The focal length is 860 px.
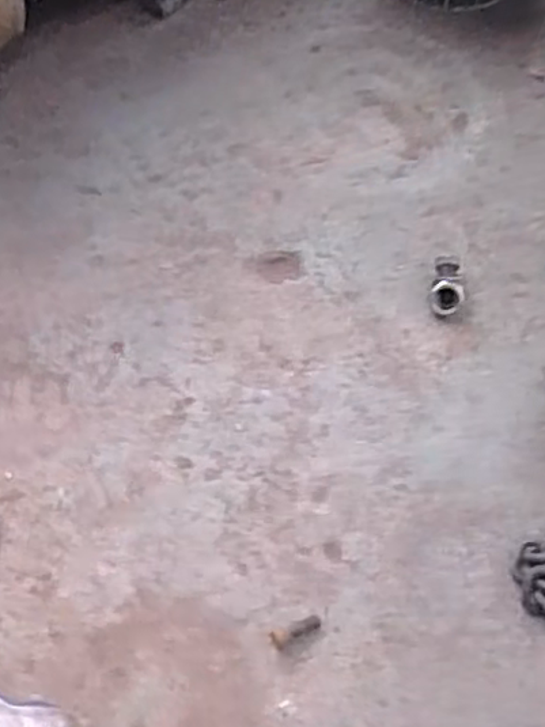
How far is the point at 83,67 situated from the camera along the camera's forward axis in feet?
2.36

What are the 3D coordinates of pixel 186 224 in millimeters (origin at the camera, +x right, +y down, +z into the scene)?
(-65, -104, 650)

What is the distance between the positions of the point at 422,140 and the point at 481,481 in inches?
11.40

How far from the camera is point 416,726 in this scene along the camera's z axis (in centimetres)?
48.0

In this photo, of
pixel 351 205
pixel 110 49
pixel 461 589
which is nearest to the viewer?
pixel 461 589

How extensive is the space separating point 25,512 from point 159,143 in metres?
0.31

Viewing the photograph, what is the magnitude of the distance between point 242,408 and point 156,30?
1.198 ft

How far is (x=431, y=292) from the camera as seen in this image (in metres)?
0.61

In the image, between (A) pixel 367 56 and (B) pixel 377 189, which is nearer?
(B) pixel 377 189

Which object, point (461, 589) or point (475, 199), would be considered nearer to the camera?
point (461, 589)

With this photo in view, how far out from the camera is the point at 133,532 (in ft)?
1.74

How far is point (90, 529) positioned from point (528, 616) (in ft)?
0.88

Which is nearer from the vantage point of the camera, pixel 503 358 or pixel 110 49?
pixel 503 358

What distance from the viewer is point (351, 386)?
1.924 ft

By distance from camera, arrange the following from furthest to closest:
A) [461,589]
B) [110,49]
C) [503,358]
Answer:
[110,49] > [503,358] > [461,589]

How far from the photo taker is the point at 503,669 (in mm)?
497

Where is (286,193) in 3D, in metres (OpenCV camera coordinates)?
(0.010, -0.130, 0.668)

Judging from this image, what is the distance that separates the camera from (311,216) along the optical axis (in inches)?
25.79

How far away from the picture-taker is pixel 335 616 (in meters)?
0.51

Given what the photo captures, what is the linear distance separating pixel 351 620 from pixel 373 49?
477 millimetres

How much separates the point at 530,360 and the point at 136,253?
289 mm

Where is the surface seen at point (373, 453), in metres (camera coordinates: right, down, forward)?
(0.065, 0.058, 0.563)

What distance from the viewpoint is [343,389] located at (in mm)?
586
